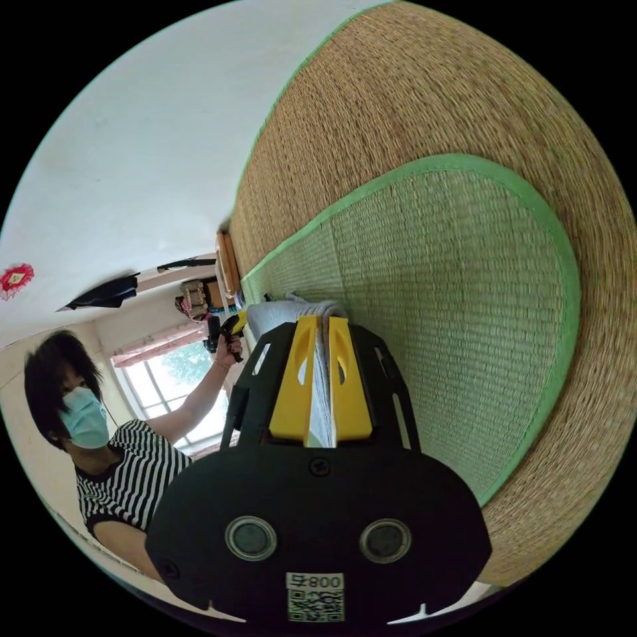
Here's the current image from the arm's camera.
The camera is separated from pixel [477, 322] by 9 cm.
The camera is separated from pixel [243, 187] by 39 cm.
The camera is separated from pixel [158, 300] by 216 cm.
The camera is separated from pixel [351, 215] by 15 cm.
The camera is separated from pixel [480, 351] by 9 cm.
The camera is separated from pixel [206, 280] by 208 cm.
